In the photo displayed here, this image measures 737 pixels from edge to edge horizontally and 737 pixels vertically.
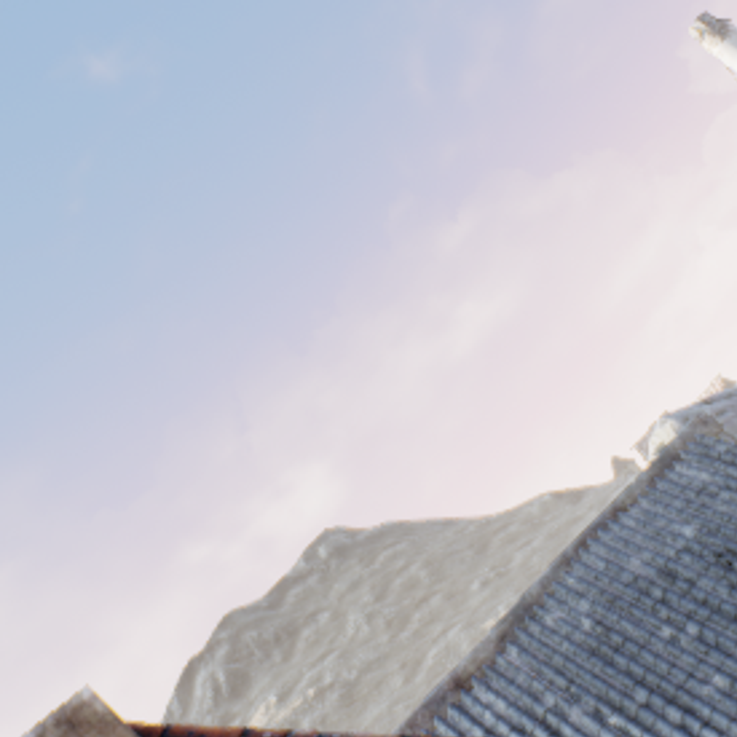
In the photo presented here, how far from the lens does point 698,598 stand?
9610 millimetres

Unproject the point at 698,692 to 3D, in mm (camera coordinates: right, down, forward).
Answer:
(3284, 3091, 8758)

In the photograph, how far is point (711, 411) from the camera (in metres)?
21.4

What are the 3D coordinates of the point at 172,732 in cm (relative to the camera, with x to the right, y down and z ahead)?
(-48, 89, 239)

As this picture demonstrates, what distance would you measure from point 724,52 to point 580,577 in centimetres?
1320

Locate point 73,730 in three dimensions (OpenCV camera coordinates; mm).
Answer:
(-711, 862, 2341)

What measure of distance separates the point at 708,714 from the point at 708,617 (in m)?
1.12

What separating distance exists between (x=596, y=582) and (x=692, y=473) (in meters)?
2.10

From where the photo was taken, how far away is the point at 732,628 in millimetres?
9109

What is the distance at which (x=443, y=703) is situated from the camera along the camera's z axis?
9907 mm

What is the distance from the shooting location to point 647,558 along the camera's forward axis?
10329 millimetres

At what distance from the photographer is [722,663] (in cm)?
888

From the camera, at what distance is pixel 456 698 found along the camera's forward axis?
32.6 ft

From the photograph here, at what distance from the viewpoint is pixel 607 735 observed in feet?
28.8

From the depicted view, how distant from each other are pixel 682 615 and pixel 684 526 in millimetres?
1298

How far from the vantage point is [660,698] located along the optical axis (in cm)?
884
